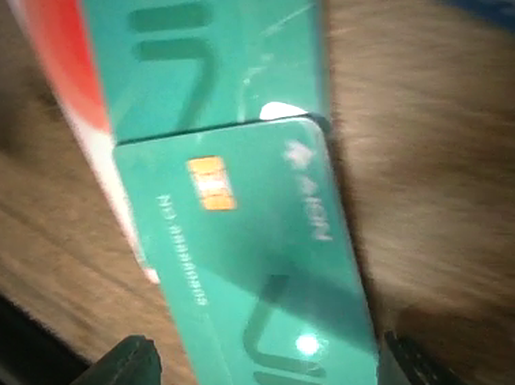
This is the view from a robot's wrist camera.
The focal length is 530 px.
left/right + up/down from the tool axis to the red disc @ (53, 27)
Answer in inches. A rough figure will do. left by 2in, then up by 2in
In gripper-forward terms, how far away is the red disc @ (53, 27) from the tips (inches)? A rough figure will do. ~2in
